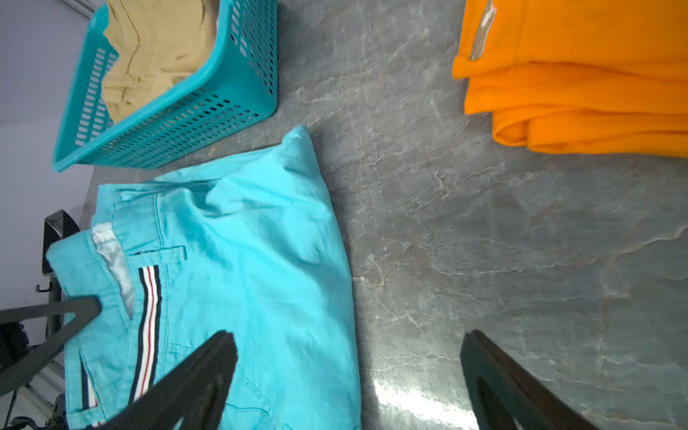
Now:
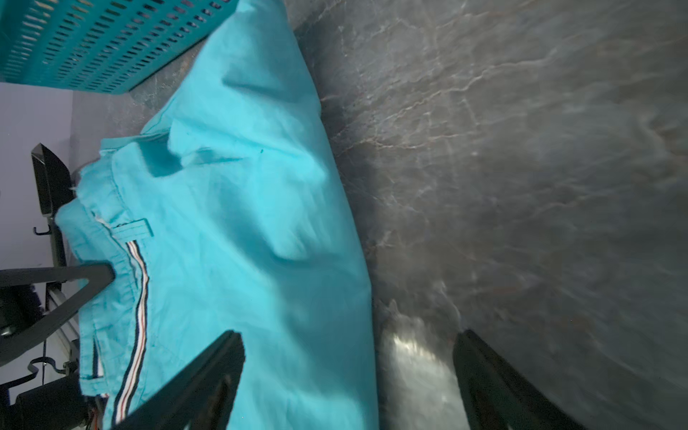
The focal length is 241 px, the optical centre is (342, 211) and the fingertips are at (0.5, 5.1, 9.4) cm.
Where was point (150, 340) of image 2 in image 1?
[164, 349]
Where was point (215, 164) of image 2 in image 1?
[259, 209]
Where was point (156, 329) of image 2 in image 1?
[173, 338]
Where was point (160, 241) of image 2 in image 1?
[195, 263]
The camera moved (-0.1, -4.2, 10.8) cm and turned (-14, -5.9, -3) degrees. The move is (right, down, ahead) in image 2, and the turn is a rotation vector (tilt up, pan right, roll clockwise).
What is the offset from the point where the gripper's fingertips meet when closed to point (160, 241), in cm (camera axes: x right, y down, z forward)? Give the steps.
Same point in image 1: (195, 263)
Lens distortion: small
Without the rotation = (195, 263) rotated by (14, 5.9, 3) degrees = (229, 196)
Disparity in x = 229 - 160 = 69 px
Pixels from centre = 229 - 342 = -113 px
Depth = (focal length · move right - pixels from centre · move ahead) / disparity = (241 · (-0.1) - (-113) · 10.8) / 69 = (-24.1 - (-1220.4)) / 69 = 1196.3 / 69 = 17.3 cm
Right of the camera ≈ -13.1 cm
Down from the camera ≈ 2.0 cm
From the fingertips = (right, down, depth) - fingertips = (-13.1, 2.0, 17.3) - (0.5, 5.1, 9.4) = (-13.6, -3.1, 7.9) cm
Would the fingertips close on that exact spot? no
